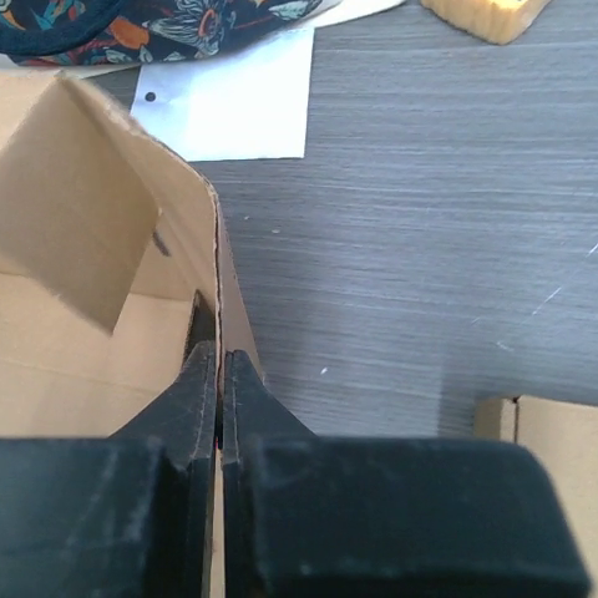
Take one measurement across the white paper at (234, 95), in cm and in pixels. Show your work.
Real size ≈ 12.3 cm
Endpoints: (134, 98), (307, 93)
Apparent size = sqrt((307 - 134)^2 + (98 - 93)^2) = 173 px
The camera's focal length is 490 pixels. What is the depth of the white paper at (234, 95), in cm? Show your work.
Distance from the camera = focal length * real size / apparent size = 490 * 12.3 / 173 = 34.8 cm
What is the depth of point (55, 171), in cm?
14.5
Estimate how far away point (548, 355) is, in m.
0.249
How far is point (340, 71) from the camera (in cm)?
31.6
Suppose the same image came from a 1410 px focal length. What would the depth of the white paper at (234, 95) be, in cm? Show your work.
Distance from the camera = focal length * real size / apparent size = 1410 * 12.3 / 173 = 100.2 cm
